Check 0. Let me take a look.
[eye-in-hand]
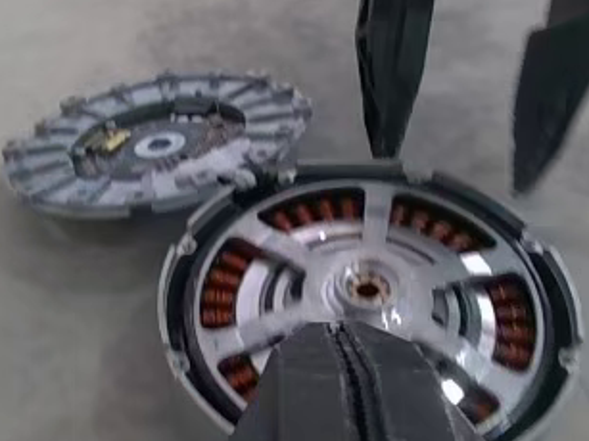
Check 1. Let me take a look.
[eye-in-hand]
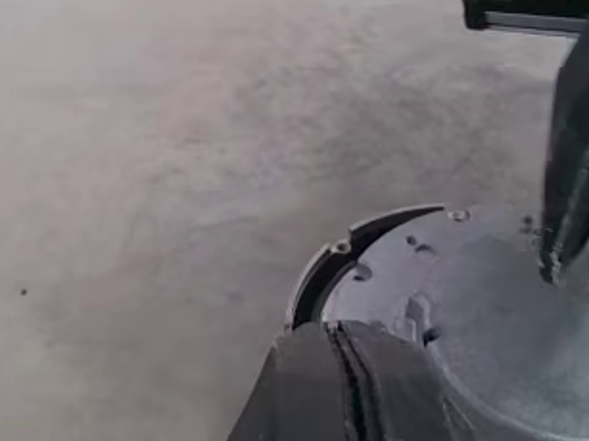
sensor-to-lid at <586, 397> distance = 136 mm
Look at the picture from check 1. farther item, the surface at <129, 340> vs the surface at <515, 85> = the surface at <515, 85>
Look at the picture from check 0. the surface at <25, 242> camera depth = 208 mm
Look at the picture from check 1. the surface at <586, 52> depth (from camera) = 151 mm
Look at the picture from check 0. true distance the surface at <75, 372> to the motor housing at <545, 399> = 107 mm
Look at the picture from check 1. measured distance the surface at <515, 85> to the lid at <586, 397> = 171 mm
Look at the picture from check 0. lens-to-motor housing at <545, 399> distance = 153 mm
